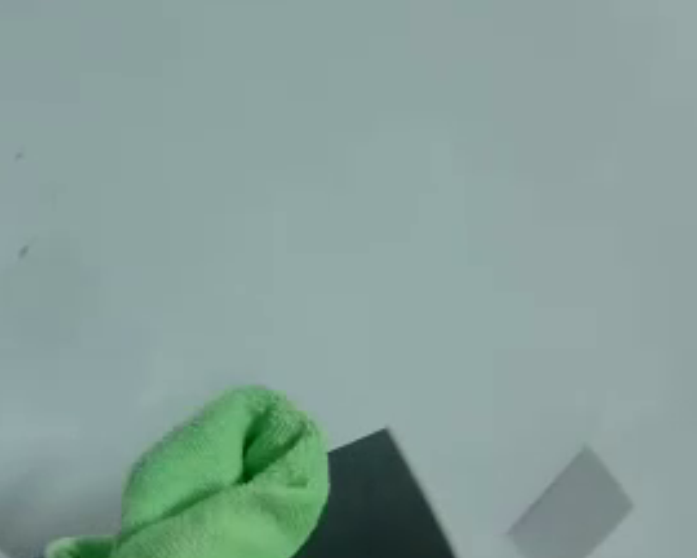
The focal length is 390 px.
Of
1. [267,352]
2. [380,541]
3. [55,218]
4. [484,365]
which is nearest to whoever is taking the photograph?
[380,541]

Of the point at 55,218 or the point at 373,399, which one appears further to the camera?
the point at 373,399

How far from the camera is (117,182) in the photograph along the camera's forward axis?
13.42 inches

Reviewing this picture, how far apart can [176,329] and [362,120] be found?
282mm

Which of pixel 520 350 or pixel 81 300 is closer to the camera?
pixel 81 300

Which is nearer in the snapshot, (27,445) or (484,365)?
(27,445)

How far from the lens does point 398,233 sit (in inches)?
18.05

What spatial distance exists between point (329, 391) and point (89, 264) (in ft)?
1.05

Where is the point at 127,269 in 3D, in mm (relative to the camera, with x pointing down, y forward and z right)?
(-21, 361, -215)

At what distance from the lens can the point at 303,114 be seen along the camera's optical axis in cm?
38.9

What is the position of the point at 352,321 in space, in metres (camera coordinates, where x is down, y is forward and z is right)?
(0.048, 0.470, 0.005)

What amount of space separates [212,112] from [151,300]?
19.4cm

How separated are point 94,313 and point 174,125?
0.676 feet

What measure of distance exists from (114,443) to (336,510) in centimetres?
35.6

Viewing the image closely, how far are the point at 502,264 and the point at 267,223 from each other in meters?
0.29

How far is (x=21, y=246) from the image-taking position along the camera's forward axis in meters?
0.31

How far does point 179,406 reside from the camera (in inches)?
16.40

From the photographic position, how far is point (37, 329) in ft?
1.08

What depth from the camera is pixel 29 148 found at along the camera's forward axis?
29.9 centimetres

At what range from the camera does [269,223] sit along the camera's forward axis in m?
0.41

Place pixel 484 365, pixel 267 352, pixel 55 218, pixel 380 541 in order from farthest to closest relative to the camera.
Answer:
1. pixel 484 365
2. pixel 267 352
3. pixel 55 218
4. pixel 380 541

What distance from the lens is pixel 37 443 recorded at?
0.35m

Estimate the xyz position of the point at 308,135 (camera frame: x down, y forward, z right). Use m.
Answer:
(-0.136, 0.395, -0.032)
